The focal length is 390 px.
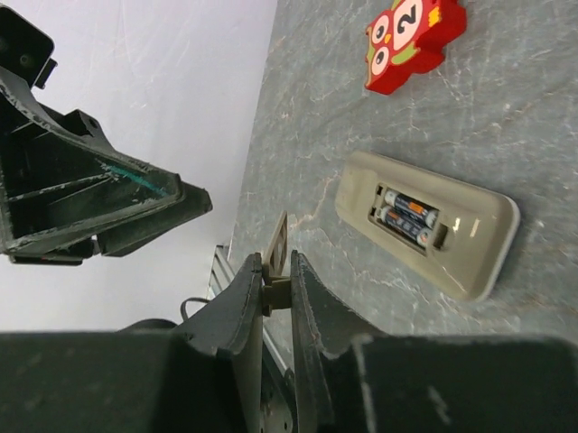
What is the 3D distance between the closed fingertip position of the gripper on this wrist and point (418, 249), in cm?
7.9

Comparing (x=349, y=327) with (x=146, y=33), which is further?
(x=146, y=33)

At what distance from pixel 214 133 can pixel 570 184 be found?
1.770 ft

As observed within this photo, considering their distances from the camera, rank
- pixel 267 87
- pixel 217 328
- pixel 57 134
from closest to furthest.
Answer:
pixel 217 328 < pixel 57 134 < pixel 267 87

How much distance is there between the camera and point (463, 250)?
0.166 m

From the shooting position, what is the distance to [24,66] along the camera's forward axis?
0.245 m

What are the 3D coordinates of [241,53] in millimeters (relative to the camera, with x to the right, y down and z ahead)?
(-74, -254, 606)

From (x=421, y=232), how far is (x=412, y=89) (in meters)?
0.104

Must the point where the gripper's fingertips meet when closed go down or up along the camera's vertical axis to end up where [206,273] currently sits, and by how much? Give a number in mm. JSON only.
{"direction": "down", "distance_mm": 84}

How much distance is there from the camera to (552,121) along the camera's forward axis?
6.27 inches

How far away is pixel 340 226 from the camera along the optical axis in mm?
303

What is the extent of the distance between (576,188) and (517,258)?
35mm

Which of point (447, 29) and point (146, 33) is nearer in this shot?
point (447, 29)

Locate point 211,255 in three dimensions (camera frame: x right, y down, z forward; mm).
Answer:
(-135, 69, 681)

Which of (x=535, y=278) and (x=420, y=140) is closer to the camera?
(x=535, y=278)

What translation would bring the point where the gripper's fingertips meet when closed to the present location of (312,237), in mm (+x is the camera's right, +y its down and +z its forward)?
(25, 1, 196)

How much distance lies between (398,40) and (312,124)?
15.5 cm

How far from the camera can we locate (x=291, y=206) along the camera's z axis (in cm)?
40.1

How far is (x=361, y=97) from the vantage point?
301 millimetres

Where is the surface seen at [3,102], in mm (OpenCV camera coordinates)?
(-149, -60, 199)

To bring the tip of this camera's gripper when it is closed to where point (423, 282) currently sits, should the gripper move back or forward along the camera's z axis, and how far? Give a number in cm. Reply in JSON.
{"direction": "forward", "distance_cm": 6.5}

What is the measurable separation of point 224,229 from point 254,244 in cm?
19.5

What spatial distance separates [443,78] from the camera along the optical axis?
22.1cm

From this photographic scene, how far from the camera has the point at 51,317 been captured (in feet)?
2.012

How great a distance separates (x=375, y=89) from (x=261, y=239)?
10.04 inches

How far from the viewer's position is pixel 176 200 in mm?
187

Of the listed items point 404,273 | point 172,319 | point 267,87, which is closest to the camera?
point 404,273
